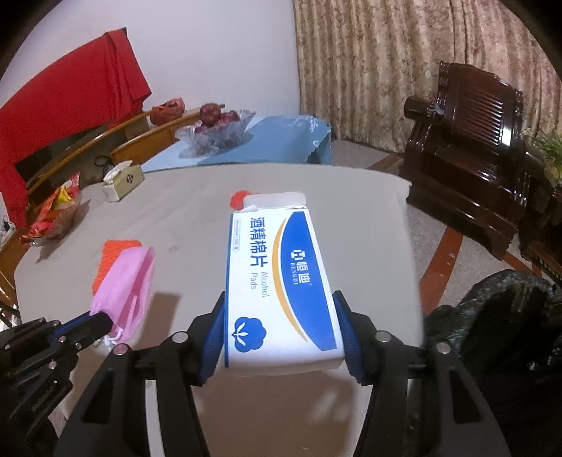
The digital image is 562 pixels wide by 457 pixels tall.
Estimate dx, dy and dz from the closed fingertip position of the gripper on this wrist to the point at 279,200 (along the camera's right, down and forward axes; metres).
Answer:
(-0.002, -0.069, 0.048)

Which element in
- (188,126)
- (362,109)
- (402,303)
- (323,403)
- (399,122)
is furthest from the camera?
(362,109)

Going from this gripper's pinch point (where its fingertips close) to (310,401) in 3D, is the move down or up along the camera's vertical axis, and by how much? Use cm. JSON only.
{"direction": "down", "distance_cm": 9.4}

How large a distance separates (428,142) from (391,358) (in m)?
1.29

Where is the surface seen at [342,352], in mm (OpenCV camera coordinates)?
(27, 49, 82)

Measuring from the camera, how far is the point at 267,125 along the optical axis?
77.3cm

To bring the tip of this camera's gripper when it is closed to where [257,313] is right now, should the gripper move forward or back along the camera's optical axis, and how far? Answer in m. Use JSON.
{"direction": "back", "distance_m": 0.031}

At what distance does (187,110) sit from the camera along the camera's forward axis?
140.6cm

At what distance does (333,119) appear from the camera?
6.634ft

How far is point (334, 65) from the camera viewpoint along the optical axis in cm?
160.0

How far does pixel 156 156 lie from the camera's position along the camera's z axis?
2.384ft

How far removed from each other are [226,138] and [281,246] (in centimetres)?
55.8

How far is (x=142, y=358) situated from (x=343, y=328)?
0.09 meters

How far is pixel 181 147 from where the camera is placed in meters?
0.73

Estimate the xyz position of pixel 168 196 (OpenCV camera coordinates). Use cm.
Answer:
(-25.0, -9.6, 42.5)

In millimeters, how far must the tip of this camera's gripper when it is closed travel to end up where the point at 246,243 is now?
41

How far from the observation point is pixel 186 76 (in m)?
1.24

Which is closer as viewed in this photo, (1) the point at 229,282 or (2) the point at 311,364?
(2) the point at 311,364

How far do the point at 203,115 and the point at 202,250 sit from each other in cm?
48.7

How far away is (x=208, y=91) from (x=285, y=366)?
6.551ft

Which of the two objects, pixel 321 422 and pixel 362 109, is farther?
pixel 362 109

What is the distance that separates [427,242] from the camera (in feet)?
2.92

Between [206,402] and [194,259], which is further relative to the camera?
[194,259]

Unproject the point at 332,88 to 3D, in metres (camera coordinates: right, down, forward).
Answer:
(0.534, -1.573, 1.797)

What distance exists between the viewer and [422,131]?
88.5 cm

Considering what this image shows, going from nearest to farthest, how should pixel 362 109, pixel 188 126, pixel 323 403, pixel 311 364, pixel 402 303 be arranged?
pixel 311 364 < pixel 323 403 < pixel 402 303 < pixel 188 126 < pixel 362 109

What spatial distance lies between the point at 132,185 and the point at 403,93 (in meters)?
2.06
